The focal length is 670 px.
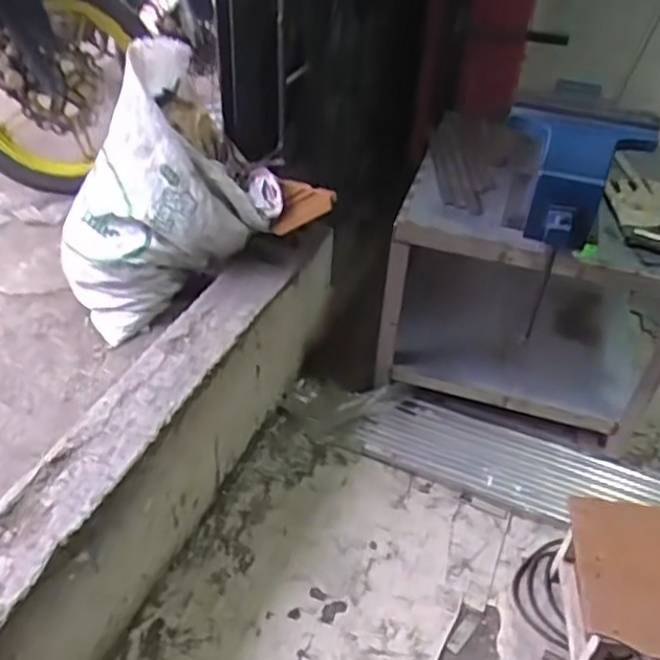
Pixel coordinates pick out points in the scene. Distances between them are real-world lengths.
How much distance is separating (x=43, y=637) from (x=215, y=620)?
37.0cm

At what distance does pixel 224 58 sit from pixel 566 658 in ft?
4.360

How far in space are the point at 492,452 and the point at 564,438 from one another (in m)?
0.190

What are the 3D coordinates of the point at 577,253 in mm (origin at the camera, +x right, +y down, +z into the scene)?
(485, -151, 1311)

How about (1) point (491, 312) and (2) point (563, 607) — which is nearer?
(2) point (563, 607)

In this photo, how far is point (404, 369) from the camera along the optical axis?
1624 millimetres

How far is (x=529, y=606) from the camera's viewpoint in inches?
52.72

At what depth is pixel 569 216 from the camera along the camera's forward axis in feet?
3.943

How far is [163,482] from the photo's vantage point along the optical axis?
4.031 feet

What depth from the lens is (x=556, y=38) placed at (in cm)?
171.5

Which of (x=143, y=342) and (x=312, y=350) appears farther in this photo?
(x=312, y=350)

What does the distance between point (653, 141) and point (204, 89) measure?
4.976ft

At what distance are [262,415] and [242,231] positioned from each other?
44.7 cm

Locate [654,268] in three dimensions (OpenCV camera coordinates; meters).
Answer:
(0.640, -0.121, 1.321)

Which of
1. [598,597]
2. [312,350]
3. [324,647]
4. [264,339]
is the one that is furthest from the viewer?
[312,350]

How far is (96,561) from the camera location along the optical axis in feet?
3.509

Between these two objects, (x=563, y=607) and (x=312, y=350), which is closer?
(x=563, y=607)

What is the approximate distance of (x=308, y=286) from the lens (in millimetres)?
1646

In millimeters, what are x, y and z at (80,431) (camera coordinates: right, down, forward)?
(-424, 172, 1136)

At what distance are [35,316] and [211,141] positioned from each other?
563mm

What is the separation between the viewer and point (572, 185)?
3.930ft

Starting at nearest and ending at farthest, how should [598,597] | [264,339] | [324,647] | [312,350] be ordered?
1. [598,597]
2. [324,647]
3. [264,339]
4. [312,350]

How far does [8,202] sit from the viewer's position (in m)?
1.855
